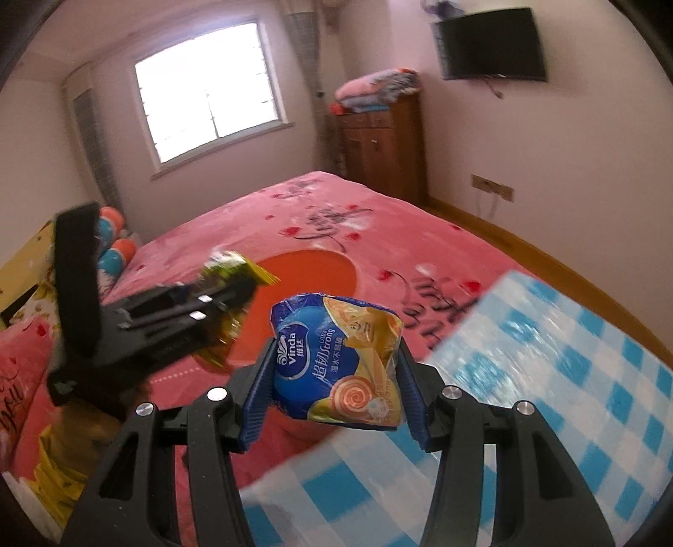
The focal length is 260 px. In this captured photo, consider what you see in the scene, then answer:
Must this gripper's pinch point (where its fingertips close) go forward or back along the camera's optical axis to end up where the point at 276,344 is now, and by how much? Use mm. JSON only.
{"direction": "back", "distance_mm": 25}

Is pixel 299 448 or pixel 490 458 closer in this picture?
pixel 490 458

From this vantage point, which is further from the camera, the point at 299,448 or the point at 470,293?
the point at 470,293

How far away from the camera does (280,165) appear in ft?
8.02

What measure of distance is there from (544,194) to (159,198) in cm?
307.9

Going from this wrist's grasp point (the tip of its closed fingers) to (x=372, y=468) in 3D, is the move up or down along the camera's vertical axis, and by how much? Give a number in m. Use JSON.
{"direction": "down", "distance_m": 0.164}

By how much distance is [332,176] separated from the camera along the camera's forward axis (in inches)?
59.25

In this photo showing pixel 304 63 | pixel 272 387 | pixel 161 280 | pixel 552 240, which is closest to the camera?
pixel 272 387

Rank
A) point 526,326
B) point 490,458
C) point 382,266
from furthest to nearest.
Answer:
point 382,266 > point 526,326 > point 490,458

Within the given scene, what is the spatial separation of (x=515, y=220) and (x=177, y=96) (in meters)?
3.06

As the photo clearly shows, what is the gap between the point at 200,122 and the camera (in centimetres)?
195.5

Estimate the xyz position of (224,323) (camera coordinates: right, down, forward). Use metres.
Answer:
(-0.083, 0.032, 0.173)

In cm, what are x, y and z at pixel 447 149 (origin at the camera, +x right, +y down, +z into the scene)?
(77.9, -93.5, 157.8)

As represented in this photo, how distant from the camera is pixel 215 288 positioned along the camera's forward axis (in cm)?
17.5

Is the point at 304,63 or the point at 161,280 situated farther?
the point at 304,63

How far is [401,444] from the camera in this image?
0.23 metres

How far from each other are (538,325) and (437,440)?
1.208ft

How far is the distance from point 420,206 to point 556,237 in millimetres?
1185

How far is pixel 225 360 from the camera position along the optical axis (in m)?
0.17

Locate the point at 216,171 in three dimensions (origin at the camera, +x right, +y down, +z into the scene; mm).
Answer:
(-1206, -1062, 2183)

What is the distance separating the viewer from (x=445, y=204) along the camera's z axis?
1874 millimetres

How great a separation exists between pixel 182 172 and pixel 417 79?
2.21 m

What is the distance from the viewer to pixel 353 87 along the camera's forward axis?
1528 millimetres

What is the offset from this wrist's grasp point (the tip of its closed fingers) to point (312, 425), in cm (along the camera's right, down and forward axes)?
(-3.9, 16.9, 19.2)

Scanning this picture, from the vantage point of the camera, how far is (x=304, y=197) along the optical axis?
1.26 m

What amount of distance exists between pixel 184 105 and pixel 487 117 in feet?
8.54

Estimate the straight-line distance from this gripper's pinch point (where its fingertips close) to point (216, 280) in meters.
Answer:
0.13
